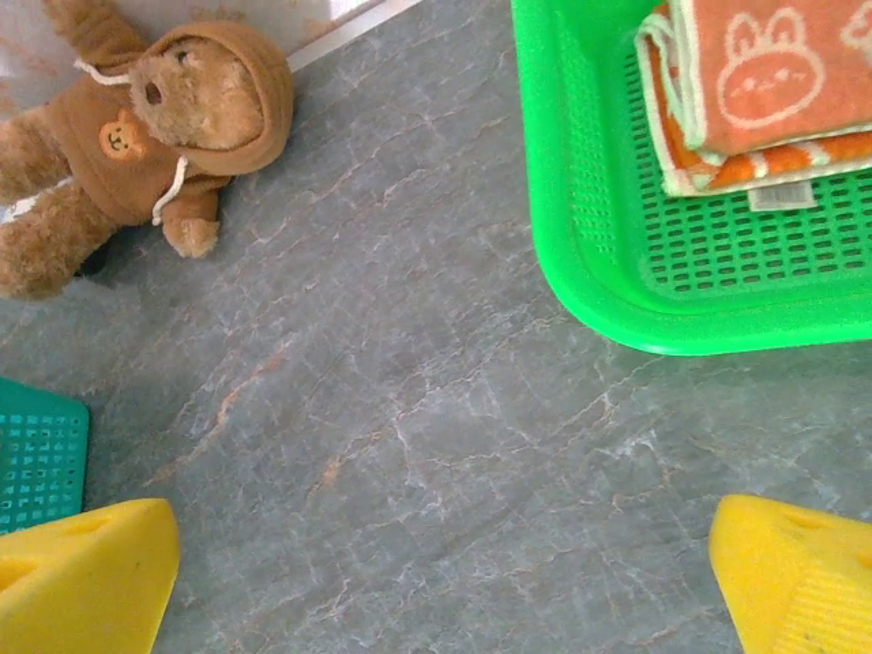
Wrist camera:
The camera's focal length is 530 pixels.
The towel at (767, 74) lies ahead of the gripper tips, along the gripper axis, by 234 mm.
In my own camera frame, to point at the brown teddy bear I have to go up.
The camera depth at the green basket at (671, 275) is 306 mm.
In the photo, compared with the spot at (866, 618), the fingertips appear higher.
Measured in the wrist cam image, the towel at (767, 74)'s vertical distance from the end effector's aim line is 69 mm up.
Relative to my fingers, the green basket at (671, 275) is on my right.
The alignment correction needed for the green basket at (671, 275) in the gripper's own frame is 132 mm right and 37 mm down.
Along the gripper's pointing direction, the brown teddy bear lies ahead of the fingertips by 340 mm.
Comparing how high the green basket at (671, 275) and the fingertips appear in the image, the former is higher.
